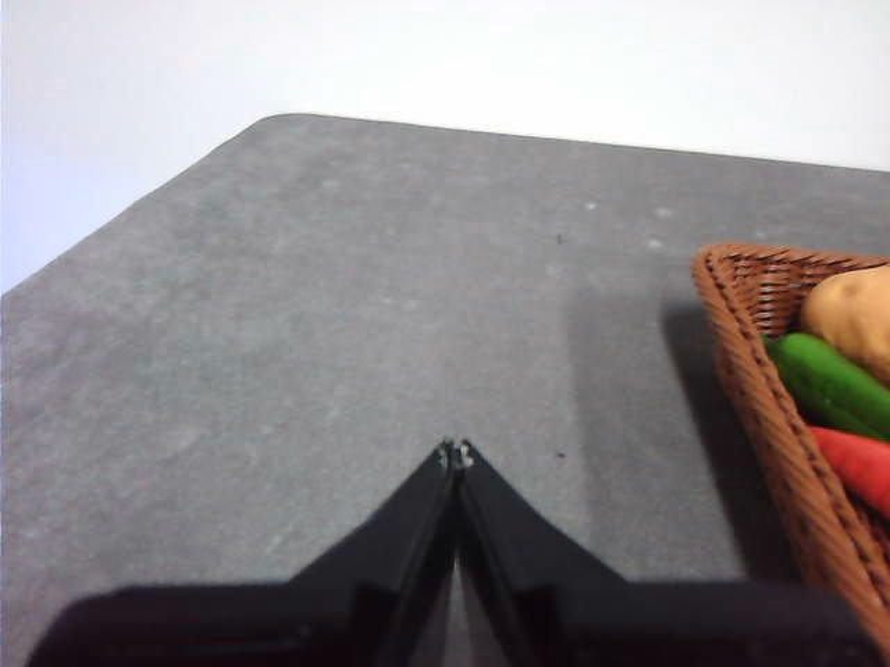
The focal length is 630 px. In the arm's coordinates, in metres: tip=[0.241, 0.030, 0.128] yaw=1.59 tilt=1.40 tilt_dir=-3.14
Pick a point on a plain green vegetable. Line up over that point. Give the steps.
Plain green vegetable: at (835, 382)
Going straight down, the gripper lands: below the image
Gap right in the image: about 0.191 m
Gap up in the image: about 0.163 m
Image right, in the arm's axes = (cos(yaw), sin(yaw)) = (cos(1.59), sin(1.59)) = (-0.019, 1.000)
Image up, in the arm's axes = (-sin(yaw), cos(yaw)) = (-1.000, -0.019)
Move = gap right * image right + gap up * image up = 0.191 * (-0.019, 1.000) + 0.163 * (-1.000, -0.019) = (-0.167, 0.188) m
Target = tip + move = (0.241, 0.030) + (-0.167, 0.188) = (0.074, 0.218) m
Distance to move = sqrt((-0.167)^2 + 0.188^2) = 0.251 m
Lined up already (within 0.02 m)? 0.251 >= 0.02, so no
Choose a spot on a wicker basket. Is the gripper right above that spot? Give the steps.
Wicker basket: at (759, 368)
Going straight down, the gripper lands: below the image
Gap right in the image: about 0.132 m
Gap up in the image: about 0.130 m
Image right, in the arm's axes = (cos(yaw), sin(yaw)) = (cos(1.59), sin(1.59)) = (-0.019, 1.000)
Image up, in the arm's axes = (-sin(yaw), cos(yaw)) = (-1.000, -0.019)
Move = gap right * image right + gap up * image up = 0.132 * (-0.019, 1.000) + 0.130 * (-1.000, -0.019) = (-0.133, 0.130) m
Target = tip + move = (0.241, 0.030) + (-0.133, 0.130) = (0.108, 0.160) m
Distance to move = sqrt((-0.133)^2 + 0.130^2) = 0.186 m
Lined up (within 0.02 m)? 0.186 >= 0.02, so no
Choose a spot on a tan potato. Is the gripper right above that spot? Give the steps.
Tan potato: at (860, 309)
Going straight down, the gripper lands: below the image
Gap right in the image: about 0.212 m
Gap up in the image: about 0.196 m
Image right, in the arm's axes = (cos(yaw), sin(yaw)) = (cos(1.59), sin(1.59)) = (-0.019, 1.000)
Image up, in the arm's axes = (-sin(yaw), cos(yaw)) = (-1.000, -0.019)
Move = gap right * image right + gap up * image up = 0.212 * (-0.019, 1.000) + 0.196 * (-1.000, -0.019) = (-0.200, 0.208) m
Target = tip + move = (0.241, 0.030) + (-0.200, 0.208) = (0.041, 0.238) m
Distance to move = sqrt((-0.200)^2 + 0.208^2) = 0.289 m
Lined up (within 0.02 m)? 0.289 >= 0.02, so no
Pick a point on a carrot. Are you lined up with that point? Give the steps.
Carrot: at (854, 466)
Going straight down, the gripper lands: below the image
Gap right in the image: about 0.178 m
Gap up in the image: about 0.116 m
Image right, in the arm's axes = (cos(yaw), sin(yaw)) = (cos(1.59), sin(1.59)) = (-0.019, 1.000)
Image up, in the arm's axes = (-sin(yaw), cos(yaw)) = (-1.000, -0.019)
Move = gap right * image right + gap up * image up = 0.178 * (-0.019, 1.000) + 0.116 * (-1.000, -0.019) = (-0.119, 0.176) m
Target = tip + move = (0.241, 0.030) + (-0.119, 0.176) = (0.122, 0.206) m
Distance to move = sqrt((-0.119)^2 + 0.176^2) = 0.212 m
Lined up (within 0.02 m)? 0.212 >= 0.02, so no
